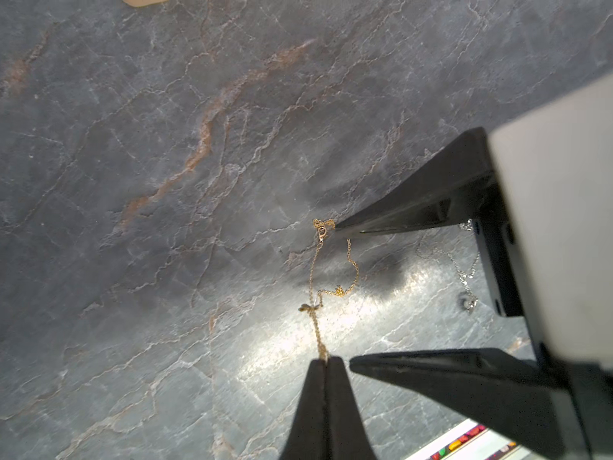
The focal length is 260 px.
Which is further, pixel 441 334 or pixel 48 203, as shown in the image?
pixel 441 334

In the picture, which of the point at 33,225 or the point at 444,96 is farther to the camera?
the point at 444,96

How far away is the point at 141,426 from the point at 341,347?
0.474 feet

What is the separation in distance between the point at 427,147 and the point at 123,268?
23.1cm

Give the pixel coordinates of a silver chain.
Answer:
[462,270]

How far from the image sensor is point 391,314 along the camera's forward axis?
0.644 ft

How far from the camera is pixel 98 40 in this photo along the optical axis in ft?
0.56

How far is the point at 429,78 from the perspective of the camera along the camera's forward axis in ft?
0.63

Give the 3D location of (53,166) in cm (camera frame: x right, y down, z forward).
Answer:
(-16.0, -3.8, 17.2)

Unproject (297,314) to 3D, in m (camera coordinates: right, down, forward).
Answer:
(-0.006, 0.057, 0.189)

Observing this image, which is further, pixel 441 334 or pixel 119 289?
pixel 441 334

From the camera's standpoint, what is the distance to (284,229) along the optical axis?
0.611 feet

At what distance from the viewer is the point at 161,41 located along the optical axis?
174 millimetres

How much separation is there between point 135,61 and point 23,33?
0.06 meters

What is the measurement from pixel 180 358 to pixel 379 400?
5.87 inches

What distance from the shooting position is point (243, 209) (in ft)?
0.60

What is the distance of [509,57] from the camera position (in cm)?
19.9

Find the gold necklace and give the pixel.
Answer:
[340,292]

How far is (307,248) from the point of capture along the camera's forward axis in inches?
7.41

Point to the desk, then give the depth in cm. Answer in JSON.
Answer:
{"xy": [128, 298], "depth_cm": 17.9}
